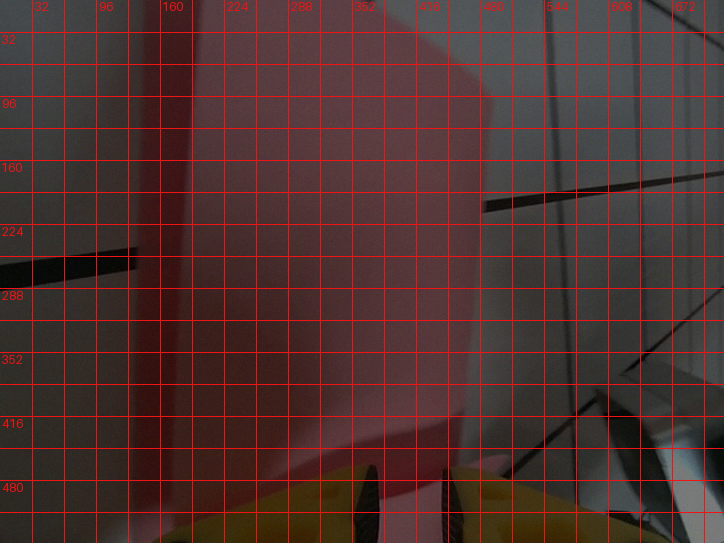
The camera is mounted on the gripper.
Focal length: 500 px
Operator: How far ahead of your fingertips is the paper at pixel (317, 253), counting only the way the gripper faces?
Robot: 4.5 centimetres
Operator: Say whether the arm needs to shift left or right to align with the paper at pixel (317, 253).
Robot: left
